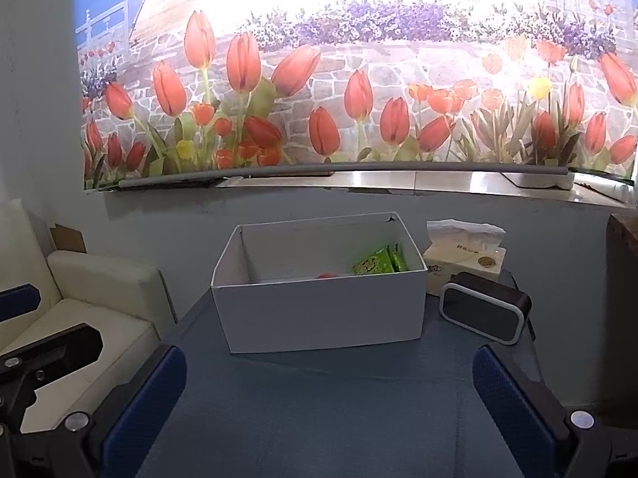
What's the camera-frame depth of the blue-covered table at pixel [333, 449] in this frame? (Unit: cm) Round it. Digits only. 34
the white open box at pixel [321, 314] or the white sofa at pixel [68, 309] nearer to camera white open box
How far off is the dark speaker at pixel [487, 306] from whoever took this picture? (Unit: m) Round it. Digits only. 0.45
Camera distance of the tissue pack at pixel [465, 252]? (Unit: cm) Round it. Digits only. 54
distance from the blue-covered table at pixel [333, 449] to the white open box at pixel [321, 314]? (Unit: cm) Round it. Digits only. 18
